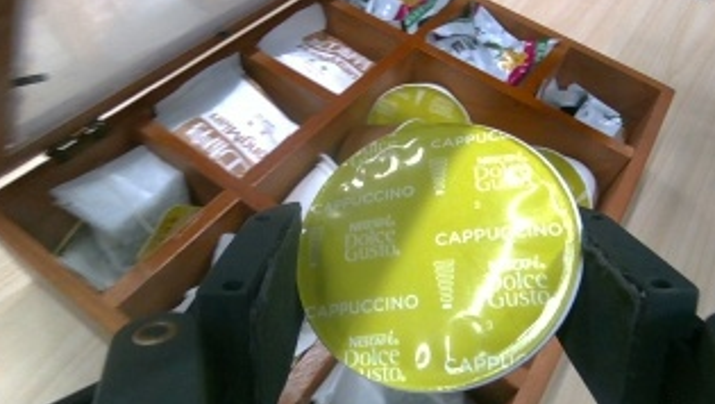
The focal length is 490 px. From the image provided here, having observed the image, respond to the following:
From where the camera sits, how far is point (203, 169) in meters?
0.196

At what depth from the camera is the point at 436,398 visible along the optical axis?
0.166 m

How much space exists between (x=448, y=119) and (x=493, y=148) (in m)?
0.155

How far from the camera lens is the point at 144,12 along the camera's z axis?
0.552ft

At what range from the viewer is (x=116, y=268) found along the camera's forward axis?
184mm

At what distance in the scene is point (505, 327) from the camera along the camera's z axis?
0.073 metres

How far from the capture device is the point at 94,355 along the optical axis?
0.665 ft

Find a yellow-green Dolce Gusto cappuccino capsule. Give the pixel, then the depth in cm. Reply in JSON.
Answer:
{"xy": [441, 253], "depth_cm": 8.0}

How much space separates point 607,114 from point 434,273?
0.770ft

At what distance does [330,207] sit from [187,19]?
5.46 inches

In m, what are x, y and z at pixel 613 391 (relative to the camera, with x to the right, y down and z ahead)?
(0.037, 0.027, 0.069)

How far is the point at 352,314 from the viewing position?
8.1 cm

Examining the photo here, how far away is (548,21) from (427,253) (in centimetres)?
37.1

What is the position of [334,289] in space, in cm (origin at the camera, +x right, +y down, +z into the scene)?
(-0.4, 1.5, 8.4)

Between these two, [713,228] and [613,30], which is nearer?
[713,228]

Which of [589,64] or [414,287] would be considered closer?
[414,287]

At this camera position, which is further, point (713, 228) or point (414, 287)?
point (713, 228)

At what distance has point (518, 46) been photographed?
27.9 cm
